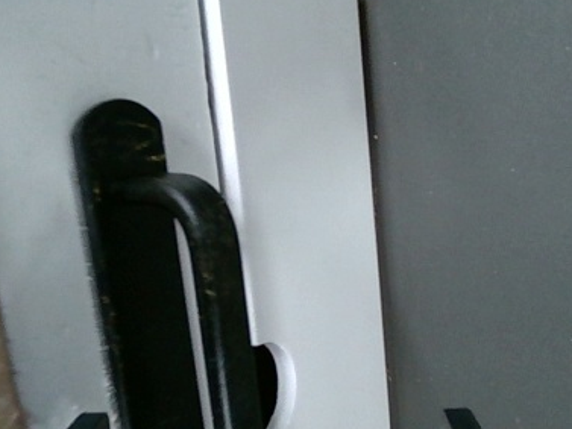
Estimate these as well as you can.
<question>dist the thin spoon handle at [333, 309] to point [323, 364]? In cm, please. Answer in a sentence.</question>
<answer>No thin spoon handle in view, so I can't say.</answer>
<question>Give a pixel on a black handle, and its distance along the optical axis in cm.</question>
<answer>[207, 344], 15 centimeters</answer>
